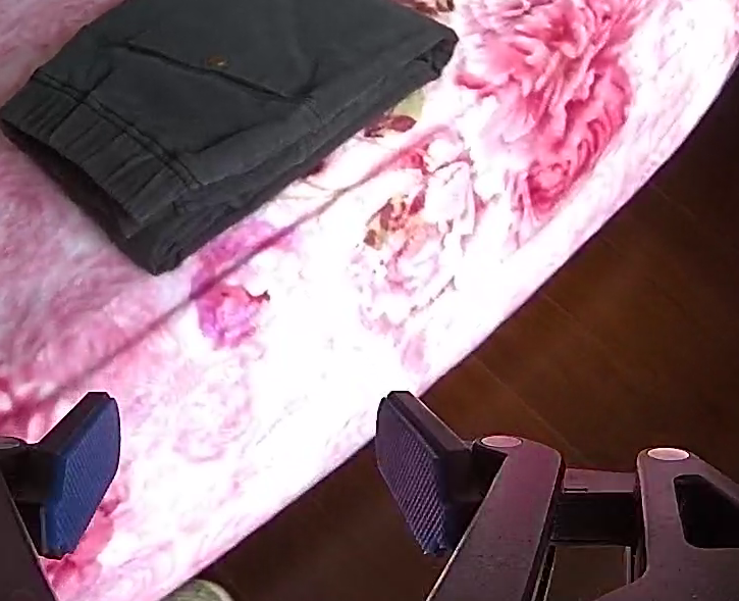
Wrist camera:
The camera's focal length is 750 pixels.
the spot at pixel (330, 360) observed depth:
64 cm.
depth to the spot at pixel (682, 179):
118 cm.
the spot at pixel (222, 461) camera distance:
61 cm.
the spot at pixel (9, 3) distance to camera:
68 cm.
sensor-to-spot at pixel (256, 471) distance:
67 cm.
distance from camera to the spot at pixel (278, 250):
52 cm.
depth at the spot at pixel (227, 78):
51 cm.
